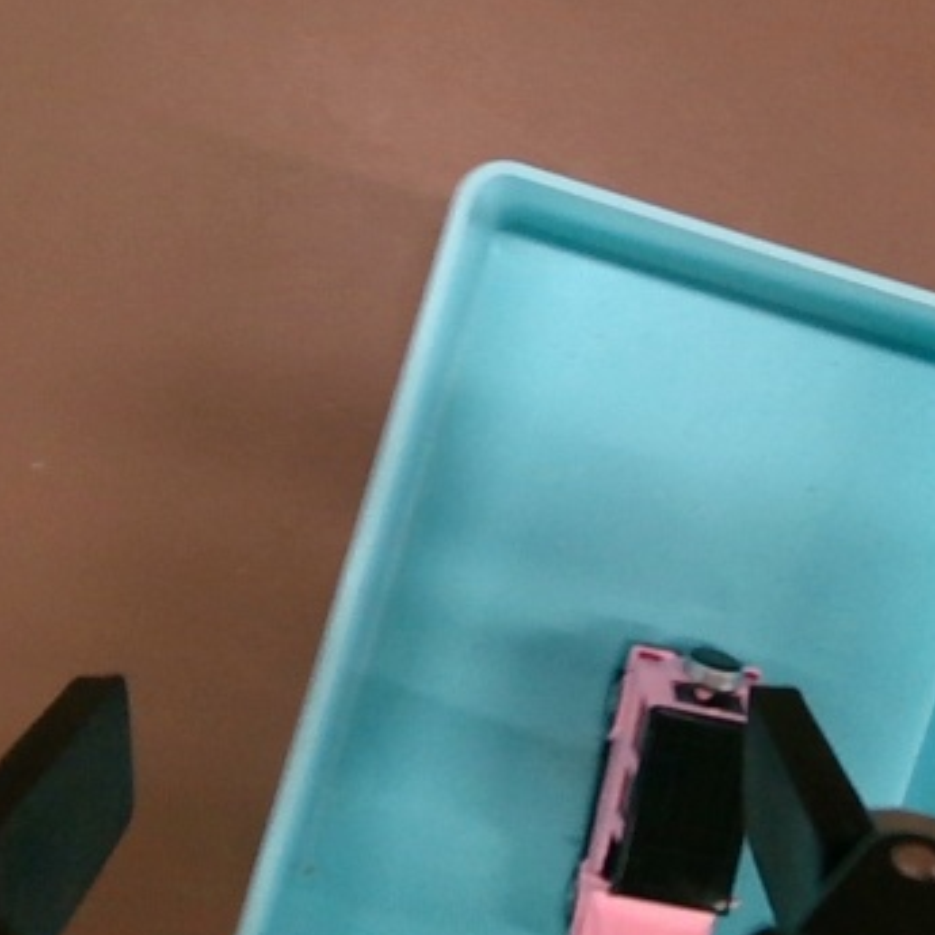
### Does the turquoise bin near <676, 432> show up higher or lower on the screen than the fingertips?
higher

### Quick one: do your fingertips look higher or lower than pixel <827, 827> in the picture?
higher

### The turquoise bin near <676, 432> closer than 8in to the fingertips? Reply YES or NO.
NO

